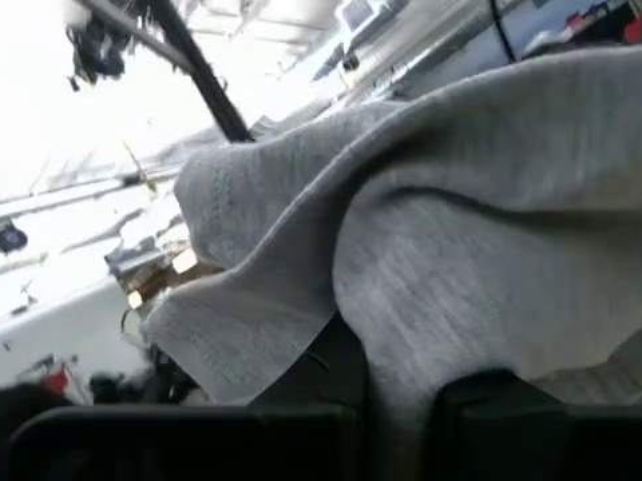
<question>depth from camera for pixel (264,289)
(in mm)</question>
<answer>115</answer>
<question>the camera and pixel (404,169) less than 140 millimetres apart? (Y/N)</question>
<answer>Y.</answer>
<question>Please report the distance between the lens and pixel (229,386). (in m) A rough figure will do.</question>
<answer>0.12</answer>
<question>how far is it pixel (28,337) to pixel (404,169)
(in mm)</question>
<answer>5245</answer>
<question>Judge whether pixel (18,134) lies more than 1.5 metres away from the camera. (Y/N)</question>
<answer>Y.</answer>
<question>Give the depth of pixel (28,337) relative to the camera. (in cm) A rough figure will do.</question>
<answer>433</answer>
